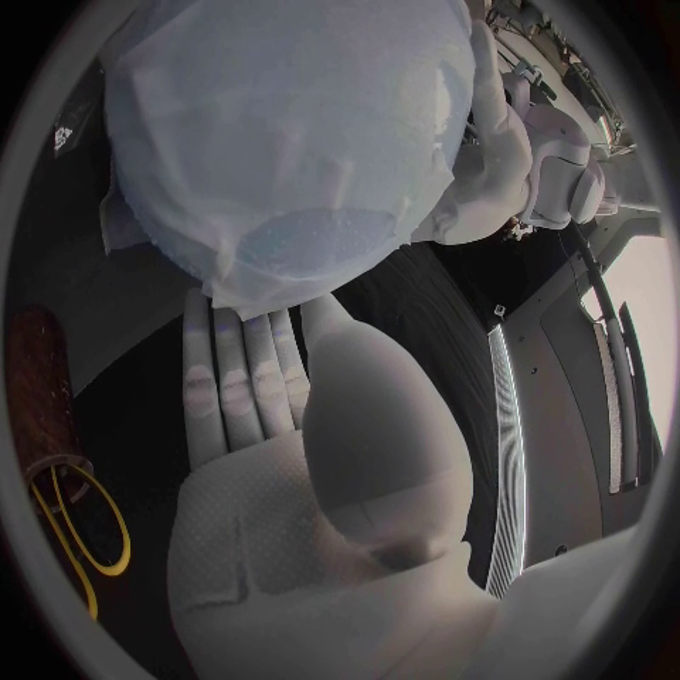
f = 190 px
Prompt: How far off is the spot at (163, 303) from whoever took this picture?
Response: Somewhere near 17.8 centimetres.

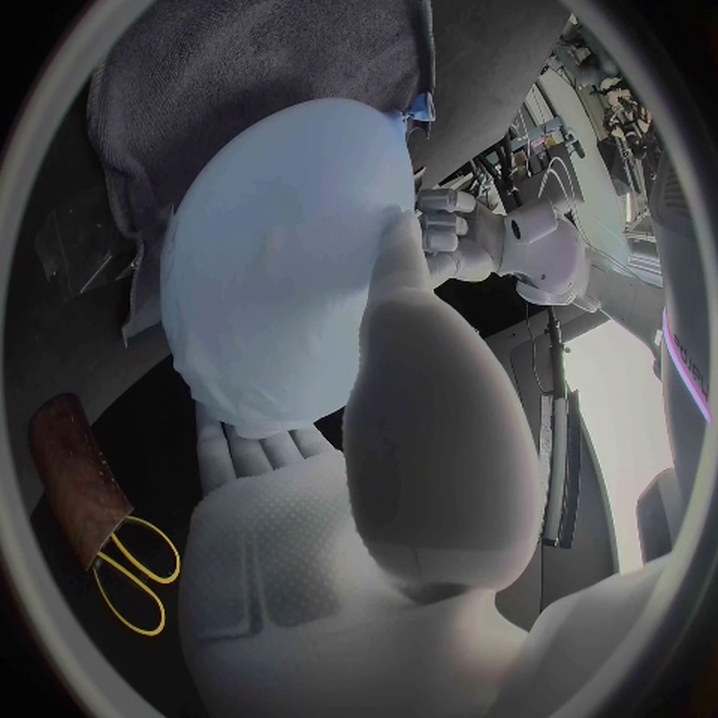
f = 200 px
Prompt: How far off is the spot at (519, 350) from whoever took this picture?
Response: Somewhere near 180.2 centimetres.

